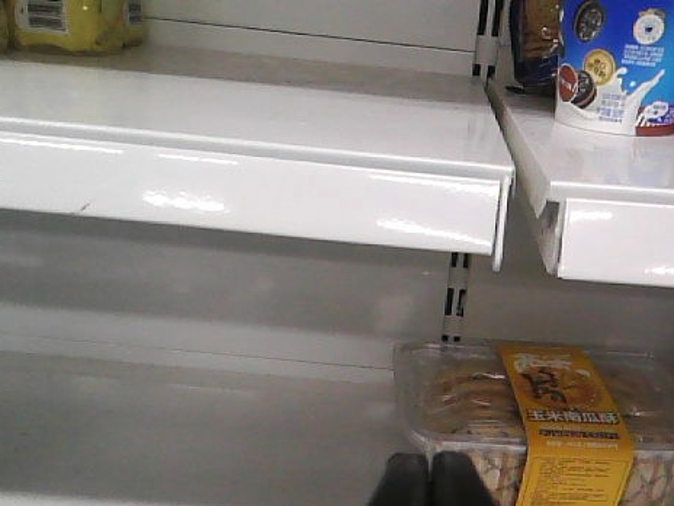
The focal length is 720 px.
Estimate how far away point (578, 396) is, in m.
0.536
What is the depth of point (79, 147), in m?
0.272
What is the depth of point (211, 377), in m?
0.698
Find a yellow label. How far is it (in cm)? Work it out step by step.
Location: (580, 442)
Opposite edges: (527, 440), (627, 431)
Span in the image = sqrt((627 - 527)^2 + (440 - 431)^2) = 100 px
Real span ≈ 7.3 cm
Depth = focal length * real span / span in the image = 720 * 7.3 / 100 = 52.6 cm
